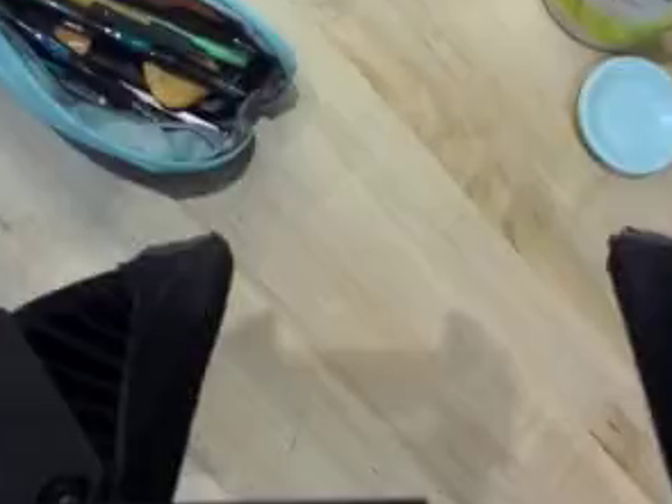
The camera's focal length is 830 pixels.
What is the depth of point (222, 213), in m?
0.490
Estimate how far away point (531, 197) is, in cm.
54.2
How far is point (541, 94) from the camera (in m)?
0.552
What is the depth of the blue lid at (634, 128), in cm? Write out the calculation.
True span ≈ 7.8 cm
Edge pixels: (634, 58), (634, 174)
Apparent span = 174 − 58 = 116 px
Depth = focal length × true span / apparent span = 830 × 7.8 / 116 = 55.8 cm
